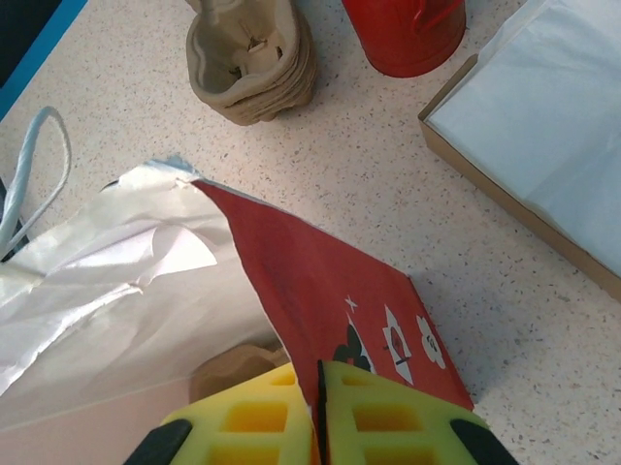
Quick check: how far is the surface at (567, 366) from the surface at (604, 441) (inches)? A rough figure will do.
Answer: It's about 2 in.
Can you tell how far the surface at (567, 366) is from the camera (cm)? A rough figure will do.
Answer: It's 26 cm away.
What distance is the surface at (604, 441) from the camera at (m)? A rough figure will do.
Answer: Its depth is about 0.25 m.
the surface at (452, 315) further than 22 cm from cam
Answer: yes
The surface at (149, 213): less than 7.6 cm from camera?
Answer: no
